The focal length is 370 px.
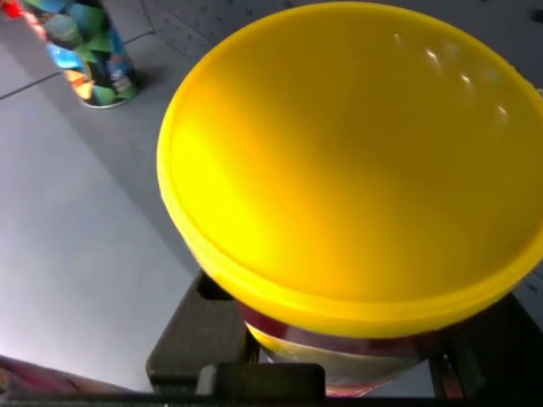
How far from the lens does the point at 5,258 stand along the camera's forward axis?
314 mm

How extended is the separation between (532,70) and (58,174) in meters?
0.378

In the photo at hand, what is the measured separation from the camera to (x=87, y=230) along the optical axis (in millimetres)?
324

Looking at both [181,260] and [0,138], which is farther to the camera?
[0,138]

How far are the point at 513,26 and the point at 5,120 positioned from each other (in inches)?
18.43

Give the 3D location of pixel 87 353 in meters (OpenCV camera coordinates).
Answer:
(-0.123, 0.102, 0.262)

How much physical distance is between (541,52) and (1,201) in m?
0.410

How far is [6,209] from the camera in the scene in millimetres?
344

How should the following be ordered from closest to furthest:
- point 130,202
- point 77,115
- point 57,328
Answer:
point 57,328 < point 130,202 < point 77,115

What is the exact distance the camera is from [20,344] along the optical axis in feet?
0.889

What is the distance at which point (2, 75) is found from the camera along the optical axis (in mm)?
470

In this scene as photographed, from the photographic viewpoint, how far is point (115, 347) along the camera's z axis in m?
0.263

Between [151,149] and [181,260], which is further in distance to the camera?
[151,149]

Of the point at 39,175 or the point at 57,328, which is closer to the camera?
the point at 57,328

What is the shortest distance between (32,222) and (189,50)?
0.239 metres

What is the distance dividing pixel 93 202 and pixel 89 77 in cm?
12.4

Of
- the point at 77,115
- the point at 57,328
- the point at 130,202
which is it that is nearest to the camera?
the point at 57,328

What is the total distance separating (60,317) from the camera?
0.918ft

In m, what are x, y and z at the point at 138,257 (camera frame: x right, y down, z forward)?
(-0.104, 0.043, 0.303)

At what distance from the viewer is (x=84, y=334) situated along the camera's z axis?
27.1cm

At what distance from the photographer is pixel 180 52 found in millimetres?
452

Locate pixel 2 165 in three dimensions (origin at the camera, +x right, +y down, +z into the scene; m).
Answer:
(-0.254, -0.036, 0.377)

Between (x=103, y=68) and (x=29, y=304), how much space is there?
21.8cm
